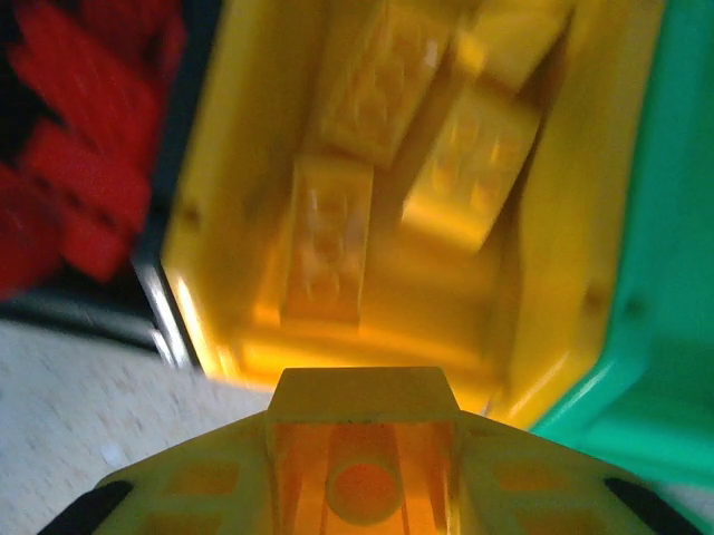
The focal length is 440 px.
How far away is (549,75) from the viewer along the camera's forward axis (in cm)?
16.9

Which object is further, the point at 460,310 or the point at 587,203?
the point at 460,310

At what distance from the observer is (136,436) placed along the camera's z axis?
20.3 centimetres

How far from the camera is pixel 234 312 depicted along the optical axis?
15.5cm

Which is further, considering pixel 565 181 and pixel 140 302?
pixel 140 302

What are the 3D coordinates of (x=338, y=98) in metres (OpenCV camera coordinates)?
(-0.008, -0.070, 0.176)

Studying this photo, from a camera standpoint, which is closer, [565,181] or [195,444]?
[195,444]

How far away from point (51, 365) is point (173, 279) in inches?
5.16

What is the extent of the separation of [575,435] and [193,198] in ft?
0.468

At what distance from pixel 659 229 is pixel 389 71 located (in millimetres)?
115

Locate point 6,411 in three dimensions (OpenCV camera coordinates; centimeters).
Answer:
(-16.9, 6.7, 20.7)

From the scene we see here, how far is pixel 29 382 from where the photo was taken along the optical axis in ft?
0.678

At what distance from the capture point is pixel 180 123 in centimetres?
12.5

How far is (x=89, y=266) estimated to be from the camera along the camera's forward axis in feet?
0.561

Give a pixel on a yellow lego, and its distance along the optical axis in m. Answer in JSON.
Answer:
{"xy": [363, 429], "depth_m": 0.073}

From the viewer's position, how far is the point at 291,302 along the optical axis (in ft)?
0.565

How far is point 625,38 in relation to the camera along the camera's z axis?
0.399 ft

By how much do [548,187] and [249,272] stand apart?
11.0 cm
